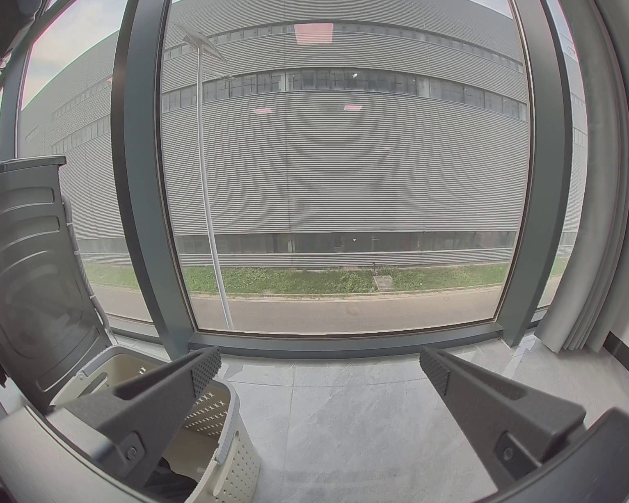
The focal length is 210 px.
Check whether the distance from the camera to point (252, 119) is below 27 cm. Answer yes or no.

no

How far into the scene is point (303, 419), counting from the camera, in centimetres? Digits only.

56.2

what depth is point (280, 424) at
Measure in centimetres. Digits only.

54.3

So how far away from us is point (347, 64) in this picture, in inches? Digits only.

20.2

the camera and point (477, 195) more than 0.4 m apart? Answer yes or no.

yes

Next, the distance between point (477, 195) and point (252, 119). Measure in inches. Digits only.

32.5

